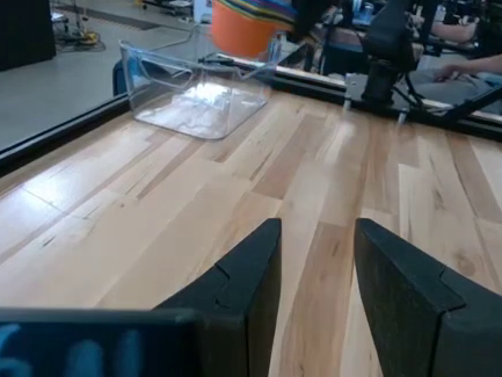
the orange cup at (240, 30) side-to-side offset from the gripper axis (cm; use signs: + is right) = -7
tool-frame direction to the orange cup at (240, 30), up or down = up
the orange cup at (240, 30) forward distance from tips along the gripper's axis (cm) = 36
